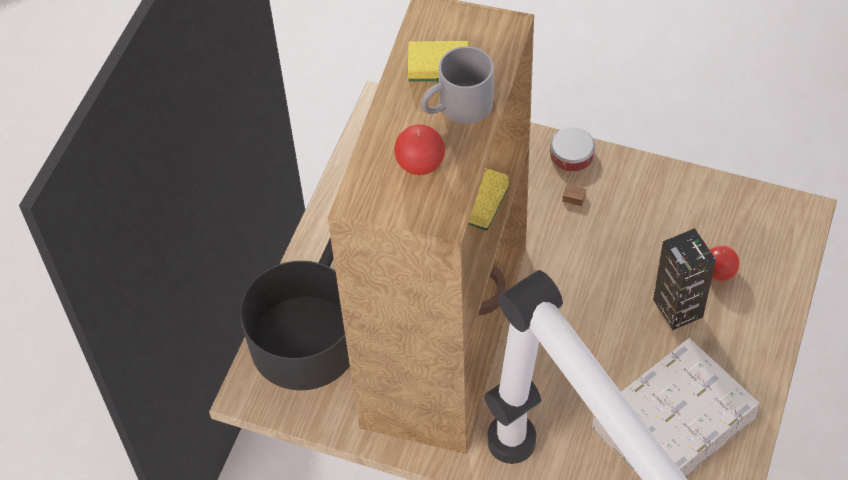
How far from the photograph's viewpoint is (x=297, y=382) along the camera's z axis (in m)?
2.705

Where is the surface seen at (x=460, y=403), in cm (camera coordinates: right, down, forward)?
(5.9, 26.2, 250.5)

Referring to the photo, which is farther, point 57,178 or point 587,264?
point 587,264

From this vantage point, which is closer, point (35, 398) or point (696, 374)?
point (696, 374)

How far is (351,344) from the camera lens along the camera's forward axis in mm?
2442

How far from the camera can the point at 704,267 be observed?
8.635 ft

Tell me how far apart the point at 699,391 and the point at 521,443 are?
31.4 centimetres

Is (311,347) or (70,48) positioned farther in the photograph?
(70,48)

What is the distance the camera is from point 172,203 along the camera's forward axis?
9.281 ft

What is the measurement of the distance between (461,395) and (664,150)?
5.514 ft

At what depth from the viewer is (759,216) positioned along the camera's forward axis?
9.521 ft

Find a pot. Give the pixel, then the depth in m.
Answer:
(296,324), 2.802 m

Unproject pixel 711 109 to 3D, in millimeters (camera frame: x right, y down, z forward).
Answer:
(748, -340, 4062)

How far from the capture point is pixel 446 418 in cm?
256.2

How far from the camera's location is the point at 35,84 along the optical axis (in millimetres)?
4189

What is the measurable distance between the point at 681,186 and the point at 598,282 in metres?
0.270

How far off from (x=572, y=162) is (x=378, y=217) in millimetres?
872

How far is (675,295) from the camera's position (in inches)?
105.97

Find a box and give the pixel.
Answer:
(687, 406)
